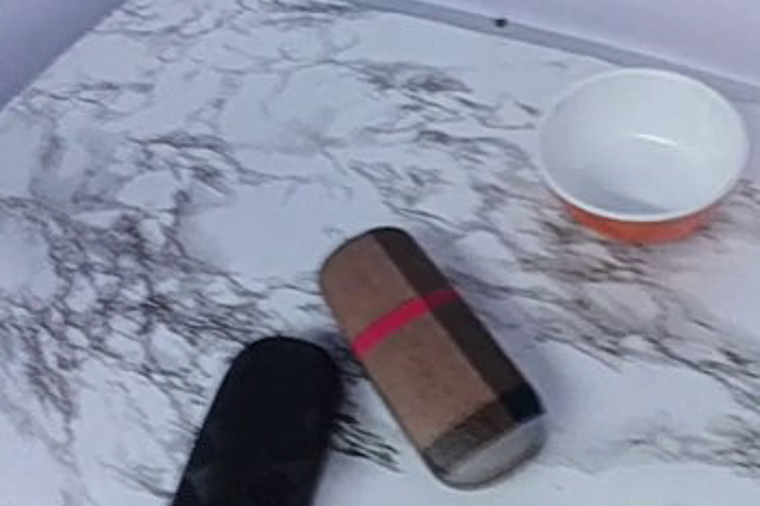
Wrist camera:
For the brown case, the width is 6 cm.
